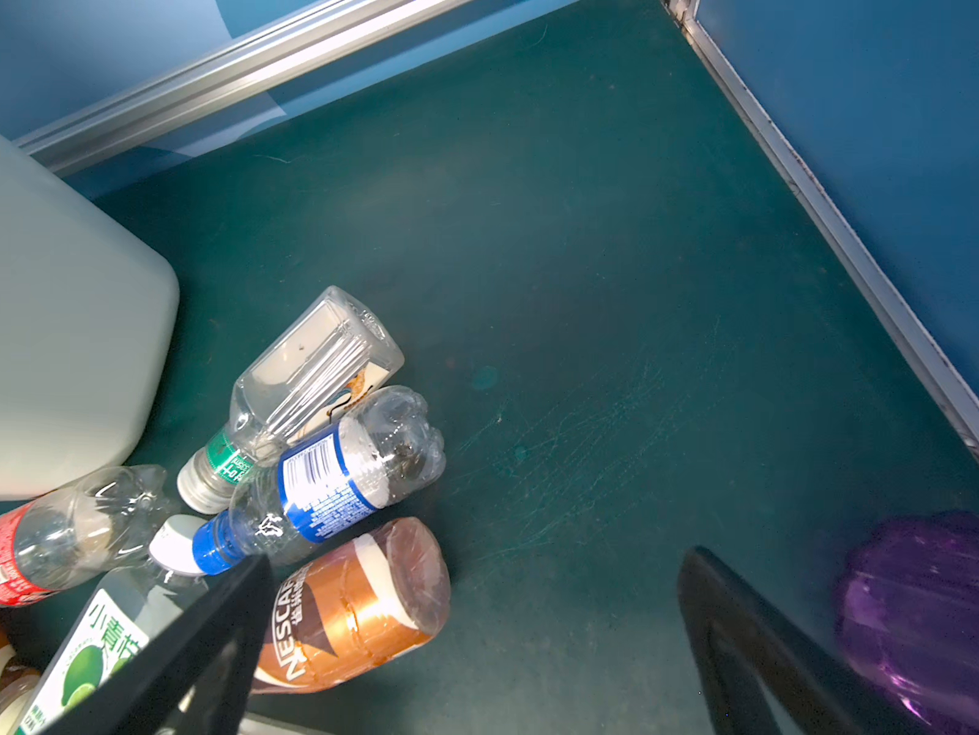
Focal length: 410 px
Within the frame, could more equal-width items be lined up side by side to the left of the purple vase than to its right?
yes
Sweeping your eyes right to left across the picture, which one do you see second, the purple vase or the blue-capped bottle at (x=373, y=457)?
the blue-capped bottle
